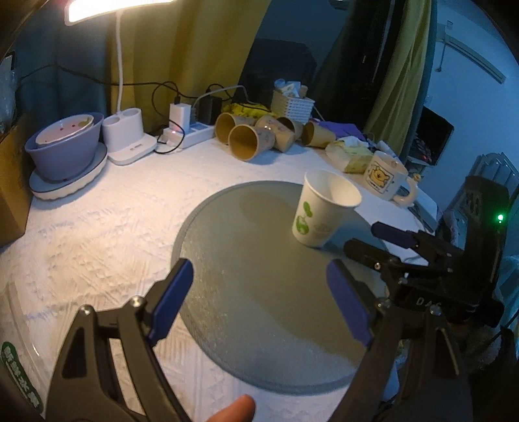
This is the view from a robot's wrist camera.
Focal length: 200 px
Please compare the desk lamp and the white cup at <312, 216> and say which is nearer to the camera.
=> The white cup.
What's the minimum gripper opening that fits around the white cup at <312, 216>? A rough figure will do.
=> Approximately 6 cm.
I'm curious how long the white cup at <312, 216> is. A rough figure will do.
=> Approximately 10 cm.
